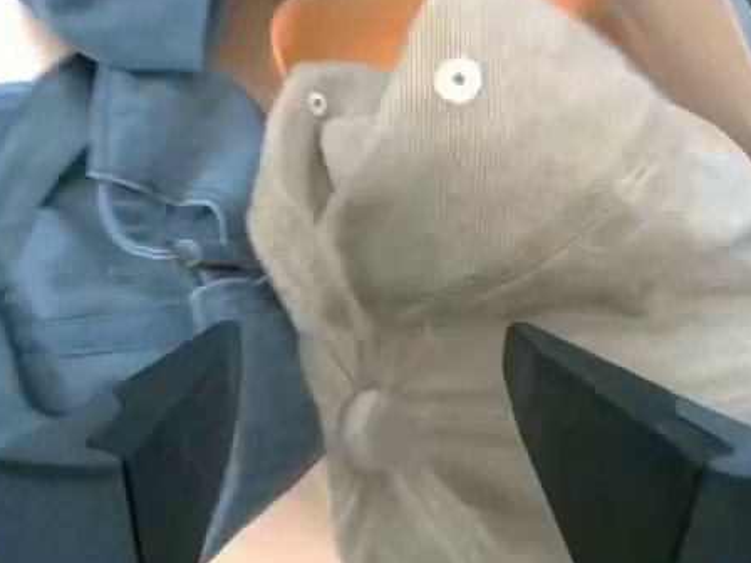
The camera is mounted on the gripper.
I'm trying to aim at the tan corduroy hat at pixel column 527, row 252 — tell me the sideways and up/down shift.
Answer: Right by 3.0 centimeters, then up by 1.9 centimeters
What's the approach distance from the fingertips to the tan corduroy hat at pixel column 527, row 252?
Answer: About 0.8 centimeters
